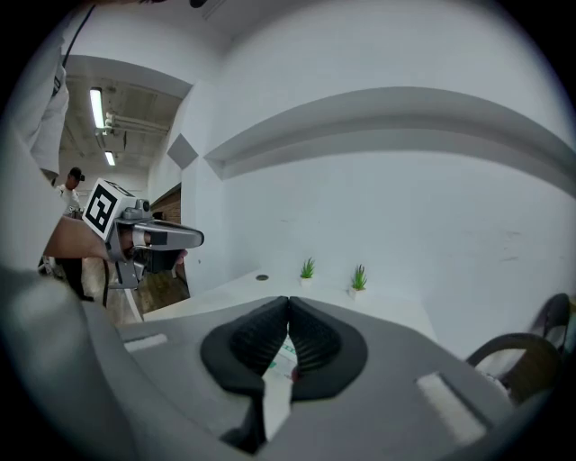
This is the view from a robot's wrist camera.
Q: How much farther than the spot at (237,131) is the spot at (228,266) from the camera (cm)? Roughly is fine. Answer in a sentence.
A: That's about 40 cm.
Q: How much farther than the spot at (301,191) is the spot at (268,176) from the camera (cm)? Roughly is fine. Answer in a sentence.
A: That's about 10 cm.
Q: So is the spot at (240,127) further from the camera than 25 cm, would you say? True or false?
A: true
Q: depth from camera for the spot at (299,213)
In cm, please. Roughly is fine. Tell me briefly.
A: Roughly 63 cm from the viewpoint.
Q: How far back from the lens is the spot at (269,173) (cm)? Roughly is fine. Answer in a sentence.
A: It's roughly 70 cm from the lens.
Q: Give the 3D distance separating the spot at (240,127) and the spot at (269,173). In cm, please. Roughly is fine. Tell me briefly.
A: Best guess: 29 cm.
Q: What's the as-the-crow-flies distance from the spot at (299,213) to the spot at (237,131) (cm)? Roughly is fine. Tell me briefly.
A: approx 54 cm
